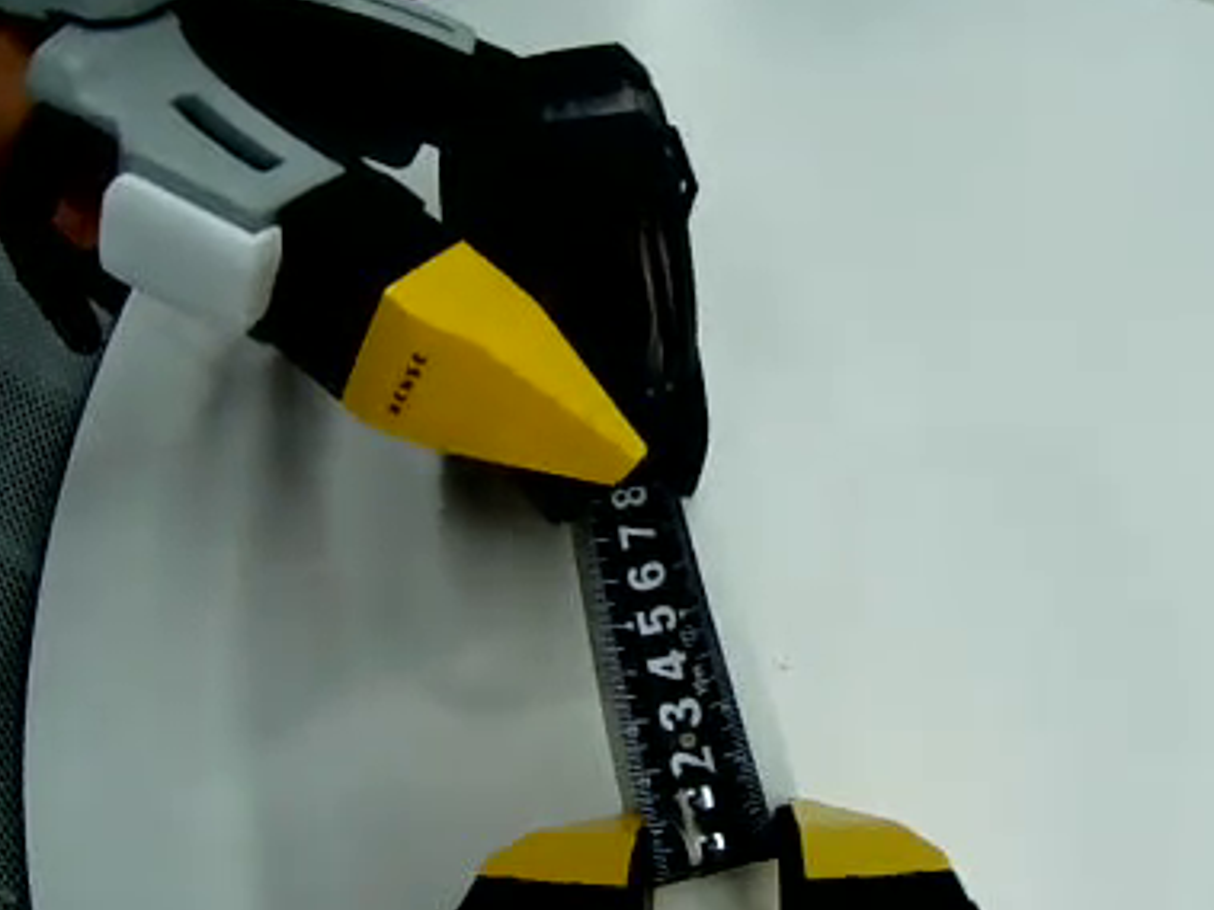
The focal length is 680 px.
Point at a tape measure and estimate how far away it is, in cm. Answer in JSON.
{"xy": [671, 706], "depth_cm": 12.1}
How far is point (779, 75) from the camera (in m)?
0.257
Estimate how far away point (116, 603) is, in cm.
15.4
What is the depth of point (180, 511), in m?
0.168
